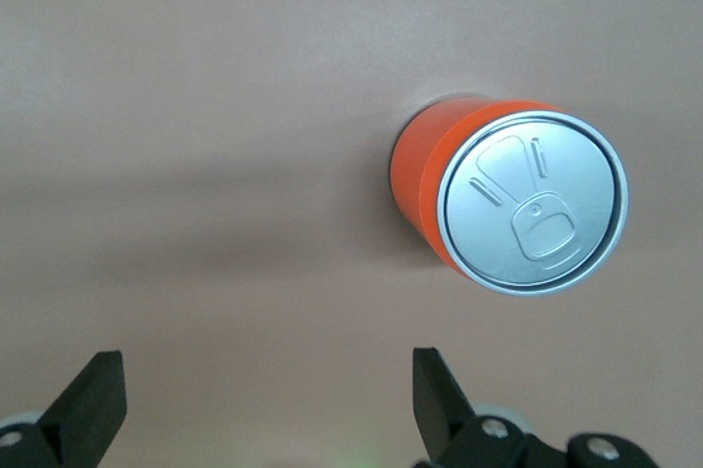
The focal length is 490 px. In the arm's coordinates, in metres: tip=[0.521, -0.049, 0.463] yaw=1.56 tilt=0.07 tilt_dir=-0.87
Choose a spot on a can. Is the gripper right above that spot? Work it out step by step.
Can: pixel (510, 185)
Where the gripper would land: (307, 166)
Offset right in the image ≈ 0.181 m
Offset up in the image ≈ 0.010 m (measured parallel to the ground, though from here the point appears below the landing spot)
Image right, in the arm's axes = (cos(yaw), sin(yaw)) = (cos(1.56), sin(1.56)) = (0.011, 1.000)
Image up, in the arm's axes = (-sin(yaw), cos(yaw)) = (-1.000, 0.011)
Move = offset right · image right + offset up · image up = 0.181 · (0.011, 1.000) + 0.010 · (-1.000, 0.011) = (-0.008, 0.181) m
Target = tip + move = (0.521, -0.049) + (-0.008, 0.181) = (0.513, 0.132) m
Length of the move = √((-0.008)² + 0.181²) = 0.181 m
Lined up (within 0.02 m)? 0.181 ≥ 0.02, so no
